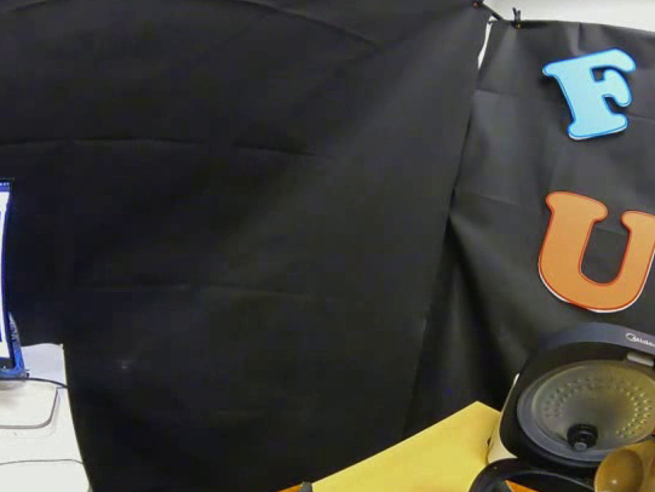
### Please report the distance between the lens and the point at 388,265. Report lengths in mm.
Roughly 958 mm

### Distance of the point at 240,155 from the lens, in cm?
Roughly 74.3 cm

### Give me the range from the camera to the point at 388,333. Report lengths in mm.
Roughly 984 mm

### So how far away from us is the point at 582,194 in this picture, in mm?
Roughly 832 mm

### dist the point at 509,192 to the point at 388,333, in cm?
Roughly 54.6 cm

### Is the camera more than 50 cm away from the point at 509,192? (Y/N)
Y

